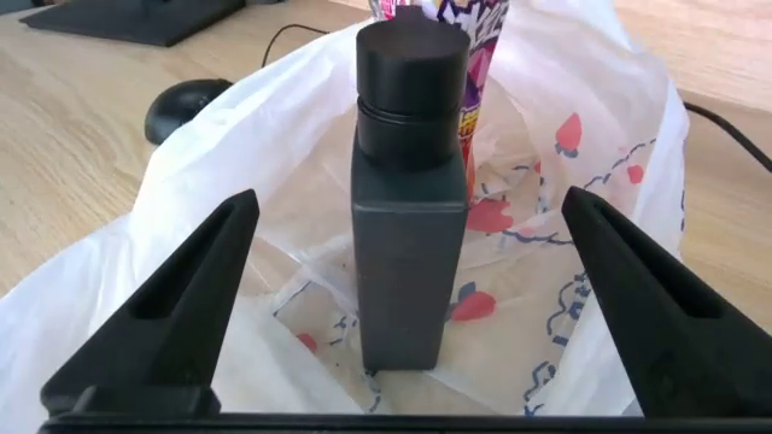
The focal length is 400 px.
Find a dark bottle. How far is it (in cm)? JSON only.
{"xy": [408, 289], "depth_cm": 12.7}
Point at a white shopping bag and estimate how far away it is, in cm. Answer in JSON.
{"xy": [217, 157], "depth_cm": 20.3}
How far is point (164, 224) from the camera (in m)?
0.189
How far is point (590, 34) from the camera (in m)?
0.211
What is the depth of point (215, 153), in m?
0.204
